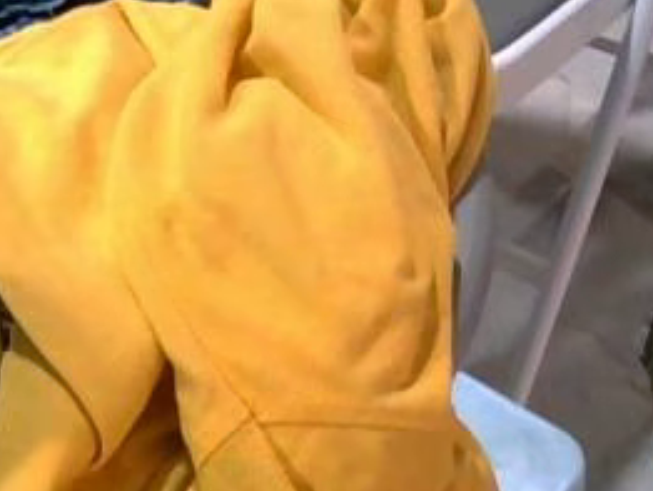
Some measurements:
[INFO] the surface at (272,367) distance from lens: 26 centimeters.
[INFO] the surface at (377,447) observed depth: 26 centimeters.
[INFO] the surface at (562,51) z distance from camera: 72 centimeters.
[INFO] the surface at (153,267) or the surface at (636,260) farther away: The surface at (636,260).
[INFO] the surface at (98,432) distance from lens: 25 centimeters.
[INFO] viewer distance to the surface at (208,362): 26 centimeters.
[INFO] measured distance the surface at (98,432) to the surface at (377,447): 7 centimeters.
